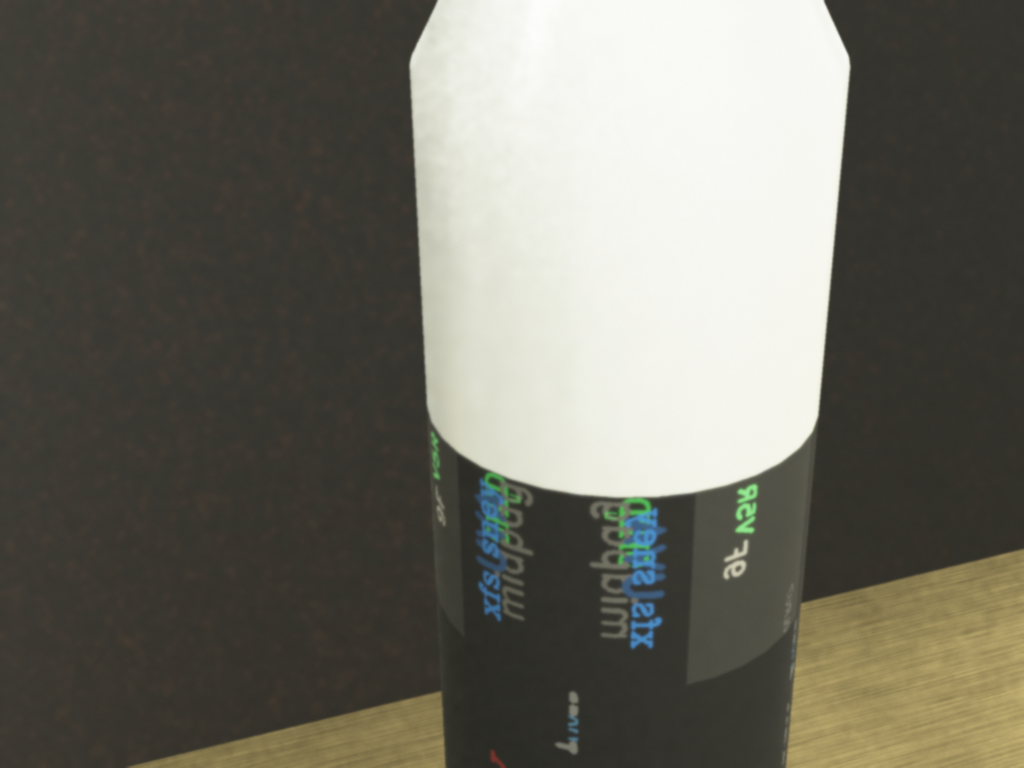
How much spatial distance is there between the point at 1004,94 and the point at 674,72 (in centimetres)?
68.2

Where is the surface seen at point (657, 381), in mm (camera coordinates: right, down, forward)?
(28, 0, 277)

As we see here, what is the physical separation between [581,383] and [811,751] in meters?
0.218

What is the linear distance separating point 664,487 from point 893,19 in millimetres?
608

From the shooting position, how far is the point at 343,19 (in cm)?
71.3

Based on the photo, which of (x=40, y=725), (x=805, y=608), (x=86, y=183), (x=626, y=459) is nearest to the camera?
(x=626, y=459)

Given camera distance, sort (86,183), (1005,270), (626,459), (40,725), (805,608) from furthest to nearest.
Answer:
(1005,270) > (40,725) > (86,183) > (805,608) > (626,459)

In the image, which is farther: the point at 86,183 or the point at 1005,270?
the point at 1005,270

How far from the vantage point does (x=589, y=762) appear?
1.056ft

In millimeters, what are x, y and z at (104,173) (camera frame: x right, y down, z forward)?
(-200, -103, 706)

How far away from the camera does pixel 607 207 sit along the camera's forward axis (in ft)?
0.856

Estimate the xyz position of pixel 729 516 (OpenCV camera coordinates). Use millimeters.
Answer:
(45, 27, 296)

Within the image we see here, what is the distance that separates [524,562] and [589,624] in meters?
0.019

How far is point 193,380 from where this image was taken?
0.770 metres

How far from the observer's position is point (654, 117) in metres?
0.253

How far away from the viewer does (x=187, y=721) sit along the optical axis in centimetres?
86.4

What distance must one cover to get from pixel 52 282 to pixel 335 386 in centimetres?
16.2

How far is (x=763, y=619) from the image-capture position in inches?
12.48

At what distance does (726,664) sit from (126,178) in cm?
48.9

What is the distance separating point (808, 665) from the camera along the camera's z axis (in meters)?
0.484

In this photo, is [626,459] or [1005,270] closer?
[626,459]

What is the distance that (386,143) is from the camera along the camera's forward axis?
749 millimetres

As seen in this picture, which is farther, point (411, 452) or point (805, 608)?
point (411, 452)
